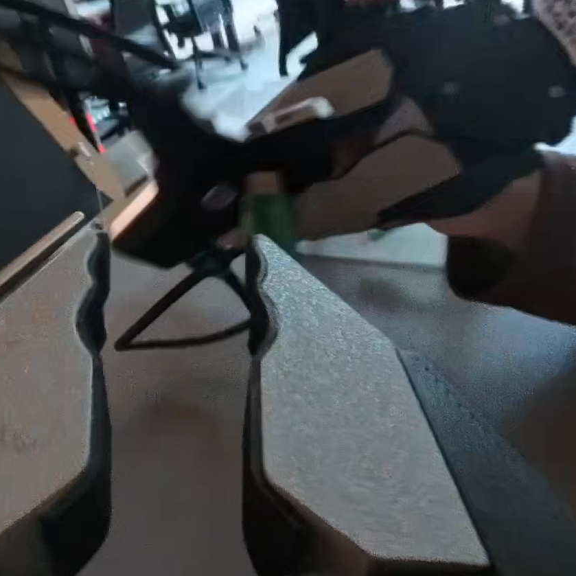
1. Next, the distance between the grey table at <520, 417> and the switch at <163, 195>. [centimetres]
25 cm.
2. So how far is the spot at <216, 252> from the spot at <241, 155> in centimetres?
5 cm.
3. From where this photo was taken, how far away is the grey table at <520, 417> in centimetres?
35 cm.
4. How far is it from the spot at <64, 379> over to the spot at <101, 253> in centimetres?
4 cm.
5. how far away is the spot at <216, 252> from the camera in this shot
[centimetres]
25 cm.
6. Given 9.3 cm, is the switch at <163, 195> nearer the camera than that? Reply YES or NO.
NO.
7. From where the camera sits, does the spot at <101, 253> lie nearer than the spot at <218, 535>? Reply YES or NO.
YES.
